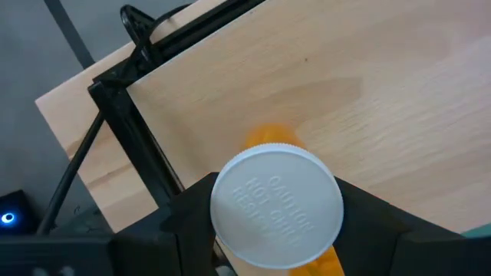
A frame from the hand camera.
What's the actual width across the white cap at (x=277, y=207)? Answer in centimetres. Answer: My estimate is 4.4 cm.
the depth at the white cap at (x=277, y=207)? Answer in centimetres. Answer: That's 8.2 cm.
